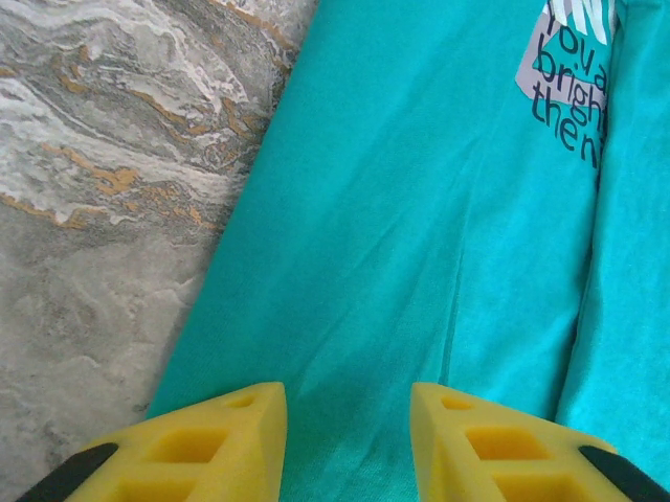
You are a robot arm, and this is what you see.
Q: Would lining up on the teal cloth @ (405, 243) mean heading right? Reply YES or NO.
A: YES.
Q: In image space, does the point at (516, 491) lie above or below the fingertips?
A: Below.
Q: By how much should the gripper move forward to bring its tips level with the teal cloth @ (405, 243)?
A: 4.0 cm.
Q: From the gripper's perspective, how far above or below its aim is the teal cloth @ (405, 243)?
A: 2.2 cm up.
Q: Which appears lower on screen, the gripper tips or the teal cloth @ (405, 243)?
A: The gripper tips.
